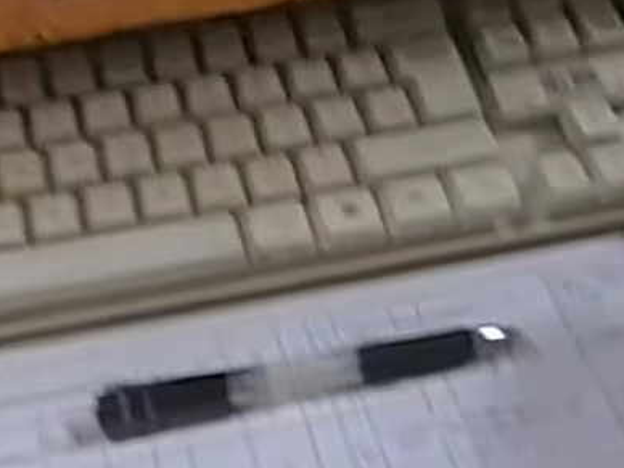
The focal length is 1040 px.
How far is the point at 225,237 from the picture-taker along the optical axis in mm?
353

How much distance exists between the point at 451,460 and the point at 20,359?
140 mm

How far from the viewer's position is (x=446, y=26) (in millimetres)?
398

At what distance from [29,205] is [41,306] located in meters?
0.035

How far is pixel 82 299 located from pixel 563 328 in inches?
6.25

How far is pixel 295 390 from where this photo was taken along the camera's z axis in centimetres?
34.1

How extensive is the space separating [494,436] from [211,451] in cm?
8.7

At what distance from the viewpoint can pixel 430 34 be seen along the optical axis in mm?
396

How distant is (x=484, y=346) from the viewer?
0.359m

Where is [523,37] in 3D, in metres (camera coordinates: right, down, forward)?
(0.076, -0.072, 0.398)

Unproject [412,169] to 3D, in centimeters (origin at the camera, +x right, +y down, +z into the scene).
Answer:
(3.3, -2.2, 36.9)

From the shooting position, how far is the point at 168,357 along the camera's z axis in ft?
1.140

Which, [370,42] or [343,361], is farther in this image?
[370,42]

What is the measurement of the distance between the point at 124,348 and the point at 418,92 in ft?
0.458

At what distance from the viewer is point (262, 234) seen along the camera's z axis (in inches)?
13.93

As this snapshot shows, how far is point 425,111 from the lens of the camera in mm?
382

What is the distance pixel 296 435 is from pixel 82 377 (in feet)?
0.235

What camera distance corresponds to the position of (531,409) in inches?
13.69

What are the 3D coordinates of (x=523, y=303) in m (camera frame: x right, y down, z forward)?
(0.069, 0.023, 0.369)
